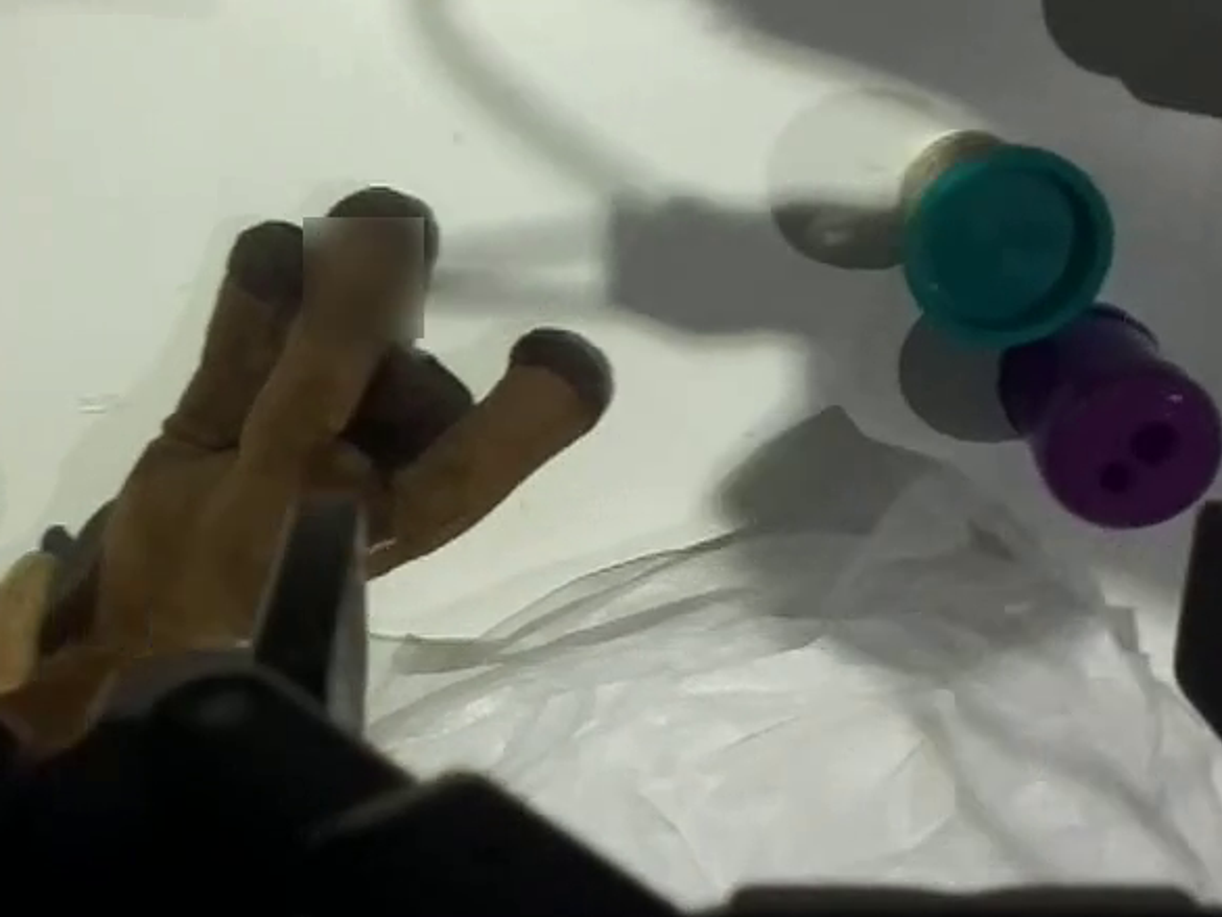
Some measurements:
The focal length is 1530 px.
The teal lid at (1012, 228) has a width of 5.2 centimeters.
From the lens, the teal lid at (1012, 228) is about 38.5 centimeters away.
